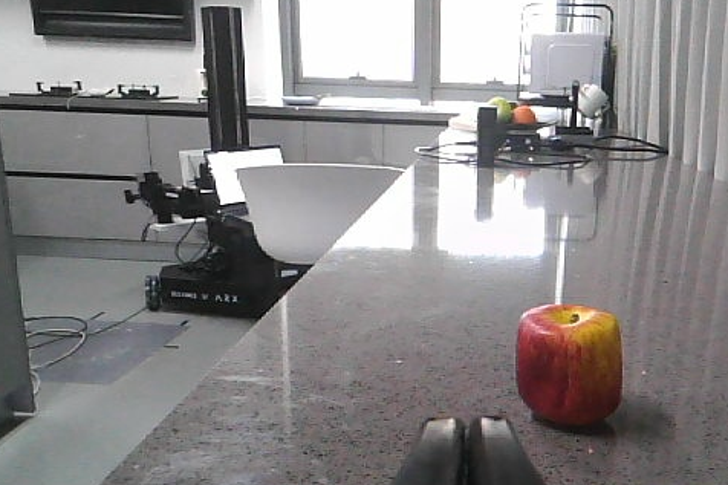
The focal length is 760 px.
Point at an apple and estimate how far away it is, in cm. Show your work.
Pixel: (569, 345)
Edge pixels: (569, 305), (569, 424)
Size in the image = 424 − 305 = 119 px
True size ≈ 7.2 cm
Depth = focal length × true size / size in the image = 760 × 7.2 / 119 = 46.0 cm
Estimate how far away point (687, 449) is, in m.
0.427
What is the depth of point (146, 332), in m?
3.361
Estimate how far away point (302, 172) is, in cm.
250.2
